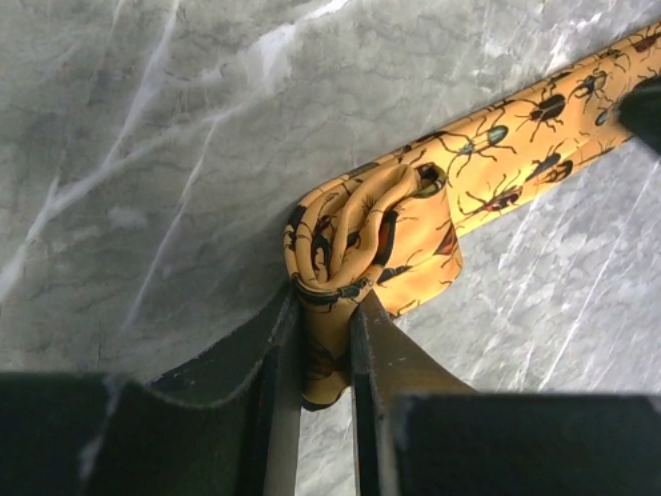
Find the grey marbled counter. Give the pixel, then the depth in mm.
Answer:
(125, 103), 120 mm

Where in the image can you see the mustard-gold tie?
[525,143]

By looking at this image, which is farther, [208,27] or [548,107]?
[548,107]

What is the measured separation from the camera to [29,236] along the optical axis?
11.8cm

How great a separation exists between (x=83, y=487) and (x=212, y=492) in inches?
1.13

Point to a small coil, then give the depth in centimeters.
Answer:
[353, 223], 14.3 centimeters

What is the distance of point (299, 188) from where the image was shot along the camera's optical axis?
6.15 inches

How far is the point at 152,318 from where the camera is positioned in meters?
0.143

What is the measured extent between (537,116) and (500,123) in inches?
0.74

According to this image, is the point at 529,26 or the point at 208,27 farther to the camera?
the point at 529,26

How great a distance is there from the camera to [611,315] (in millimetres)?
339

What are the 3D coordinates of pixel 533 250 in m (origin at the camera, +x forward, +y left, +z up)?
(0.251, -0.099, -0.001)

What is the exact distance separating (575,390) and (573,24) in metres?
0.240

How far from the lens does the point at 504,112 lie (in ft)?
0.625

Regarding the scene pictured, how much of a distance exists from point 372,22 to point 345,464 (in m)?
0.170

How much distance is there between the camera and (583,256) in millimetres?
285

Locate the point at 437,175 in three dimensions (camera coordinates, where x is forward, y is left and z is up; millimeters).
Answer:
(158, -33, 22)

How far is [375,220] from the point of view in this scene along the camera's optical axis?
14.1 centimetres

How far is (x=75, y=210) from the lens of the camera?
12.2 centimetres

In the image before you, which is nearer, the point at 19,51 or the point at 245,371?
the point at 245,371
